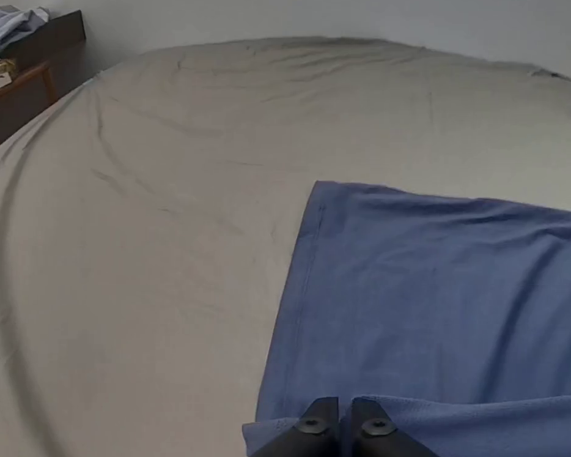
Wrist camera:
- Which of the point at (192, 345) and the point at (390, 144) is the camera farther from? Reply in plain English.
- For the point at (192, 345) versus the point at (390, 144), the deeper object is the point at (390, 144).
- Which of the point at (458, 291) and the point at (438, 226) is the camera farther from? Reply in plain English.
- For the point at (458, 291) versus the point at (438, 226), the deeper object is the point at (438, 226).
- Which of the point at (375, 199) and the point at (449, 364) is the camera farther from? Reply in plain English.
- For the point at (375, 199) versus the point at (449, 364), the deeper object is the point at (375, 199).
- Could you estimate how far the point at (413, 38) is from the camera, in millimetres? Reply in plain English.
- Relative to the camera, the point at (413, 38) sits at a depth of 986 mm.
